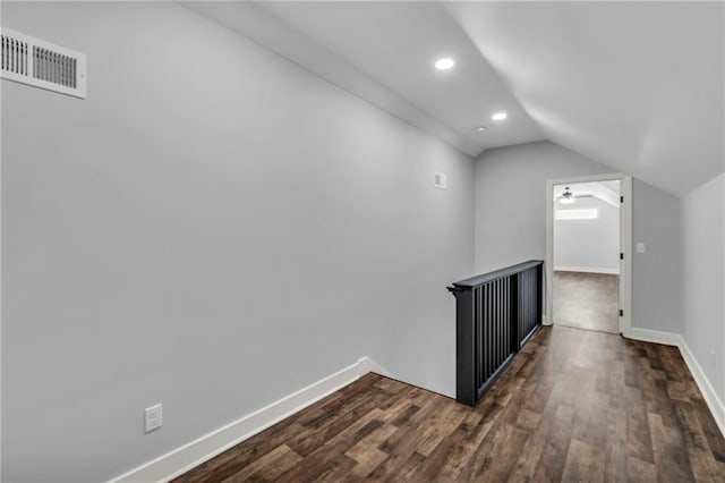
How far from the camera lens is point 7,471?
1.36m

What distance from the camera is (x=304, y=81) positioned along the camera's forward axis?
2.55 m

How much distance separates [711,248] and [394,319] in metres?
2.60

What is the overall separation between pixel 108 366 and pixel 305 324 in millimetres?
1219

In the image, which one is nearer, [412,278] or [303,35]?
[303,35]

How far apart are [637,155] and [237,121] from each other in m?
3.26

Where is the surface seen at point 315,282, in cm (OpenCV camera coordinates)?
(-36, 32, 264)

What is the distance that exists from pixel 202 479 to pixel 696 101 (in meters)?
2.89

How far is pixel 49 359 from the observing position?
1444 millimetres

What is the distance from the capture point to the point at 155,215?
176cm

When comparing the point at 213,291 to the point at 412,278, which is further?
the point at 412,278

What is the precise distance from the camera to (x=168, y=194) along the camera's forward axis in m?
1.81

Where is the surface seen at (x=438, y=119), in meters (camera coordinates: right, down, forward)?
(0.88, -1.41, 3.96)

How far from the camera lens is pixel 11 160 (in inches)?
53.3

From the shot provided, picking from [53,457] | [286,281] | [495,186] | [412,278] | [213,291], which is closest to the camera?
[53,457]

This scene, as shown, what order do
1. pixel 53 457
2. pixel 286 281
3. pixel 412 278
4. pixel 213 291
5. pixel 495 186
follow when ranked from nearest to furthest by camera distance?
pixel 53 457 < pixel 213 291 < pixel 286 281 < pixel 412 278 < pixel 495 186

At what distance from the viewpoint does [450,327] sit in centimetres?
464

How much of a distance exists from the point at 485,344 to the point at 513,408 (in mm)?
493

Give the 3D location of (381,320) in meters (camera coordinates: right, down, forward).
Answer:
(0.18, 0.77, 3.35)

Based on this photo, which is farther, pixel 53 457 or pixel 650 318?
pixel 650 318

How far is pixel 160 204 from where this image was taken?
1.78m

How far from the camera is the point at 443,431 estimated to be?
219cm

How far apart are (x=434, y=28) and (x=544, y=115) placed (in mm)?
1709
